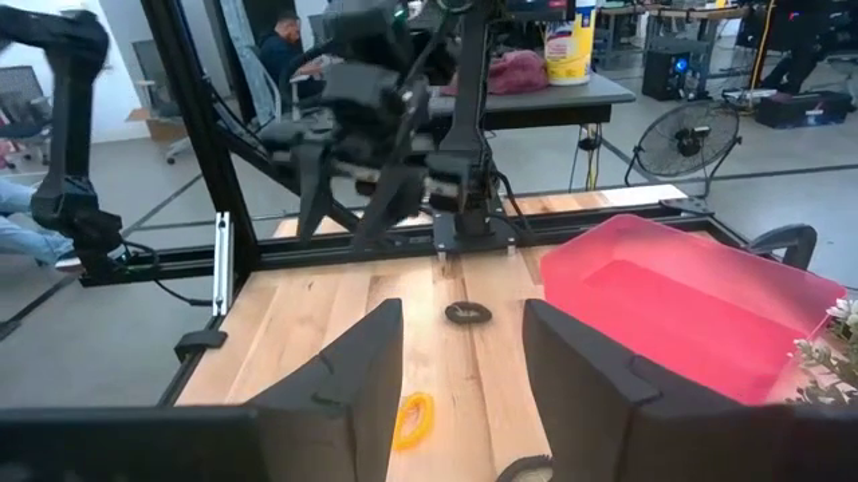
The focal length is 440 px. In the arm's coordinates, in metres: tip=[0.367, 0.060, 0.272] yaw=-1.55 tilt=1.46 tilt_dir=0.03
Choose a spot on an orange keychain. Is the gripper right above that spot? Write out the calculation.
Orange keychain: at (412, 421)
Spot straight below the gripper: below the picture
Gap right in the picture ~ -0.049 m
Gap up in the picture ~ 0.208 m
Picture right, in the arm's axes = (cos(yaw), sin(yaw)) = (cos(-1.55), sin(-1.55)) = (0.021, -1.000)
Picture up, in the arm's axes = (-sin(yaw), cos(yaw)) = (1.000, 0.021)
Move = gap right * picture right + gap up * picture up = -0.049 * (0.021, -1.000) + 0.208 * (1.000, 0.021) = (0.207, 0.053) m
Target = tip + move = (0.367, 0.060) + (0.207, 0.053) = (0.574, 0.113) m
Length of the move = sqrt(0.207**2 + 0.053**2) = 0.214 m
Lined up (within 0.02 m)? 0.214 >= 0.02, so no
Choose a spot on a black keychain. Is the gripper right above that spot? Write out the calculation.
Black keychain: at (467, 312)
Spot straight below the gripper: below the picture
Gap right in the picture ~ 0.019 m
Gap up in the picture ~ 0.362 m
Picture right, in the arm's axes = (cos(yaw), sin(yaw)) = (cos(-1.55), sin(-1.55)) = (0.021, -1.000)
Picture up, in the arm's axes = (-sin(yaw), cos(yaw)) = (1.000, 0.021)
Move = gap right * picture right + gap up * picture up = 0.019 * (0.021, -1.000) + 0.362 * (1.000, 0.021) = (0.362, -0.011) m
Target = tip + move = (0.367, 0.060) + (0.362, -0.011) = (0.729, 0.049) m
Length of the move = sqrt(0.362**2 + (-0.011)**2) = 0.362 m
Lined up (within 0.02 m)? 0.362 >= 0.02, so no
